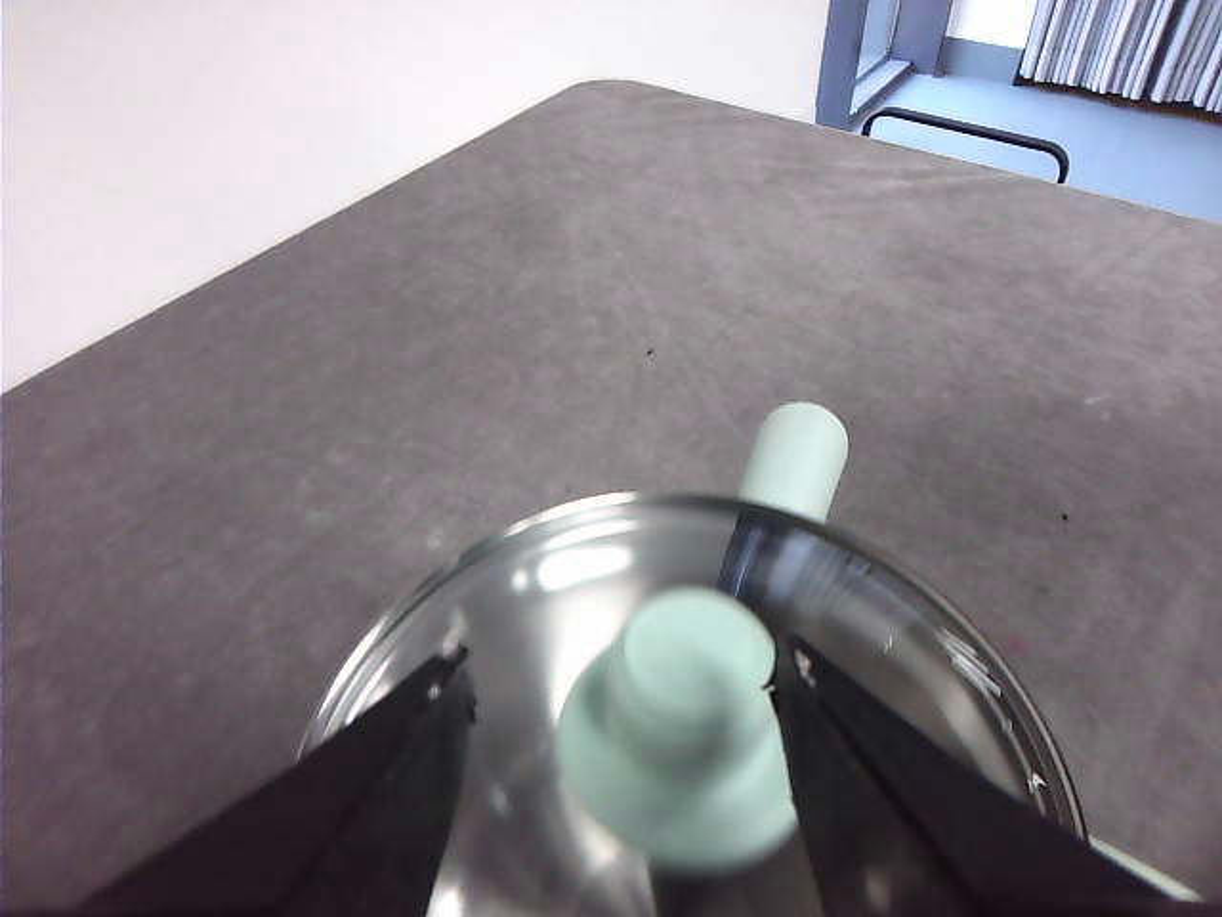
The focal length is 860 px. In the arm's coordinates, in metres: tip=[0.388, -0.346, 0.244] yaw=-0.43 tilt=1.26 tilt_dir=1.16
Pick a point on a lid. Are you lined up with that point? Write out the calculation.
Lid: pixel (537, 600)
Going straight down, the gripper lands at: (649, 851)
Error right in the image ≈ -0.028 m
Error up in the image ≈ 0.075 m
Image right, in the arm's axes = (cos(yaw), sin(yaw)) = (cos(-0.43), sin(-0.43)) = (0.909, -0.417)
Image up, in the arm's axes = (-sin(yaw), cos(yaw)) = (0.417, 0.909)
Move = error right × image right + error up × image up = -0.028 × (0.909, -0.417) + 0.075 × (0.417, 0.909) = (0.006, 0.080) m
Goal = tip + move = (0.388, -0.346) + (0.006, 0.080) = (0.394, -0.266) m
Distance to move = √(0.006² + 0.080²) = 0.080 m
Lined up (within 0.02 m)? 0.080 ≥ 0.02, so no
